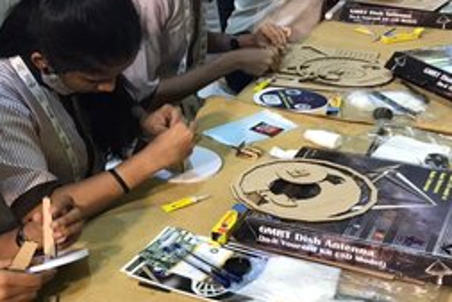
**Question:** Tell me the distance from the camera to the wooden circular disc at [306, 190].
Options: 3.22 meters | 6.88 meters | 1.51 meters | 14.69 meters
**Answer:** 1.51 meters

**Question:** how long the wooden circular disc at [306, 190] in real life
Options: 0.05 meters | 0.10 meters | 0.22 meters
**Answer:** 0.22 meters

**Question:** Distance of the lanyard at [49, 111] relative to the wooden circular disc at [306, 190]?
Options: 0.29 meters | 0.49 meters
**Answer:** 0.49 meters

